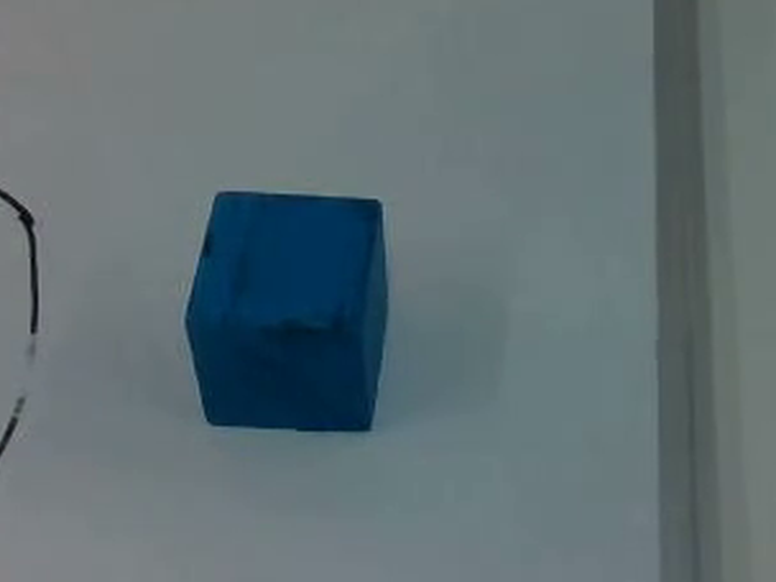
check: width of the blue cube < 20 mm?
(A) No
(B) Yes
A
